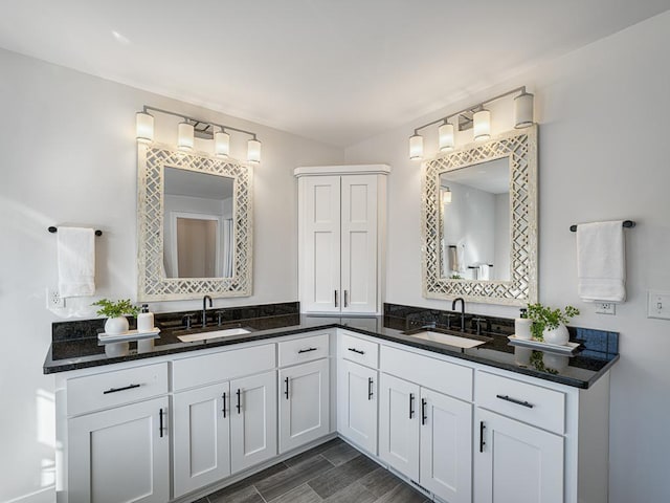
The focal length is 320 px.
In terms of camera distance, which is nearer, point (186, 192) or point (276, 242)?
point (186, 192)

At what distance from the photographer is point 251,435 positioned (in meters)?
1.99

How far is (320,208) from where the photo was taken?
9.25 feet

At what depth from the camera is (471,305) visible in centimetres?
223

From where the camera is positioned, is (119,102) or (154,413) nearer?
(154,413)

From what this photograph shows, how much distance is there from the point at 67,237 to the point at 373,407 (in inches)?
84.0

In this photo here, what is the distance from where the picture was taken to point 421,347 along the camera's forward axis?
178 cm

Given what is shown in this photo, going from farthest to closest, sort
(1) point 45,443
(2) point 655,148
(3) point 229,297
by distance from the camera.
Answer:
(3) point 229,297 → (1) point 45,443 → (2) point 655,148

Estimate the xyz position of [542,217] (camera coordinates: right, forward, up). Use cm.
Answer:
(122, 187, 20)

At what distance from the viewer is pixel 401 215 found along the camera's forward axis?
2717 mm

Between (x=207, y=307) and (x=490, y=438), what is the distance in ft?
6.45

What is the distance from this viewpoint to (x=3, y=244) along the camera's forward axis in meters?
1.72

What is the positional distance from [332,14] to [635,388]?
2300 millimetres

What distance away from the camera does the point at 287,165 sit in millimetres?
2885

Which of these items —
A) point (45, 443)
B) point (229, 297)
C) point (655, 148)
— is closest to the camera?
point (655, 148)

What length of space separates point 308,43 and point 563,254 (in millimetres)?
1820

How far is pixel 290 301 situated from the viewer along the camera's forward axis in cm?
287

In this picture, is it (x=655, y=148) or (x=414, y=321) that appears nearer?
(x=655, y=148)

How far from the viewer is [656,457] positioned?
1.48 meters

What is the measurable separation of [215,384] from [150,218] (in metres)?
1.18

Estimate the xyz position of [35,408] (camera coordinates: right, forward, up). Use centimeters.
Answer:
(-167, 177, -87)

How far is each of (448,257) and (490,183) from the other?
584 mm

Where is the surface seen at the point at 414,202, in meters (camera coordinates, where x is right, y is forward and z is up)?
(0.65, 2.62, 0.40)
